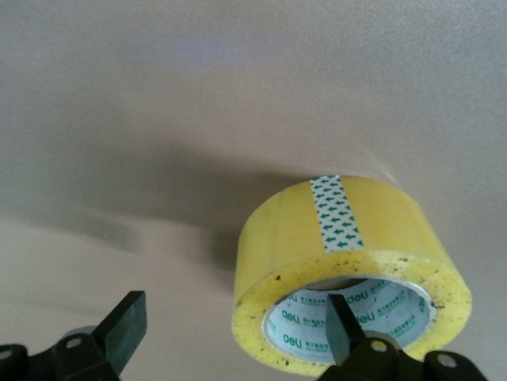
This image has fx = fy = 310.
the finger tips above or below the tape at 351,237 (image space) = Below.
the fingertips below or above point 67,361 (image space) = Above.
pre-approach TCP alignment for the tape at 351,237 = Right by 1.9 in, up by 1.9 in.
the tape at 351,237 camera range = 4.8 in.
